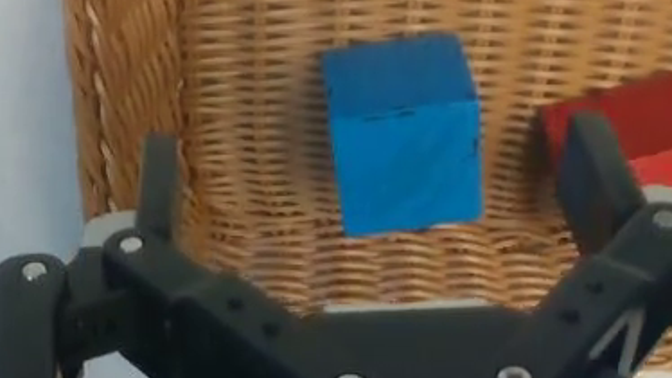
Operator: Before I do anything, I need to know how wide the blue block near (401, 96) is. Tell me briefly.
Robot: 4.8 cm
Operator: What's the overall length of the blue block near (401, 96)? Tell me briefly.
Robot: Approximately 6.7 cm.
Operator: depth from camera for the blue block near (401, 96)
Tell me briefly.
Robot: I'd estimate 36.8 cm.
